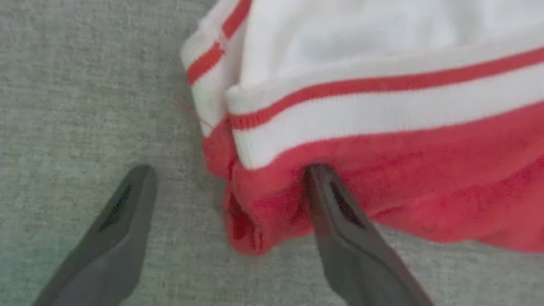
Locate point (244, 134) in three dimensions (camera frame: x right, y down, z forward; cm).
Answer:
(-0.6, -0.4, 8.8)

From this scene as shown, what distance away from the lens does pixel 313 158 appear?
0.313 ft

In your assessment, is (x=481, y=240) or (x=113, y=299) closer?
(x=113, y=299)

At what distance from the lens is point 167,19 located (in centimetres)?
9.5

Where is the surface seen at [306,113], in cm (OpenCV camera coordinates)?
(0.8, -0.9, 9.2)

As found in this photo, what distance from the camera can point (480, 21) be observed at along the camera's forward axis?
0.097 meters

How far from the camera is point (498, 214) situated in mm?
106

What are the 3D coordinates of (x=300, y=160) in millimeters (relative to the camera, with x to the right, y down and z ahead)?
(6, 2, 94)

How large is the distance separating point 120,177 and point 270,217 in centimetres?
3.8

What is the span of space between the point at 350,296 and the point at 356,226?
0.014 metres

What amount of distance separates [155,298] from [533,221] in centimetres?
9.8

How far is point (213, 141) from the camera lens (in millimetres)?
90

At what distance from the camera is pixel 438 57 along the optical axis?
0.095 m

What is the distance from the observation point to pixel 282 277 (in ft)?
0.332

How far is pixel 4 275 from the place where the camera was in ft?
0.286

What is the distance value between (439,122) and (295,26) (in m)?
0.040

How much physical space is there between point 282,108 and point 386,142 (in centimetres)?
2.6

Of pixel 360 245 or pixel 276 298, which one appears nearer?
pixel 360 245

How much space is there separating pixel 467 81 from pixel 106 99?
85 millimetres

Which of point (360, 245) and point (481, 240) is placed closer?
point (360, 245)

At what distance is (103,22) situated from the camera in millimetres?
92
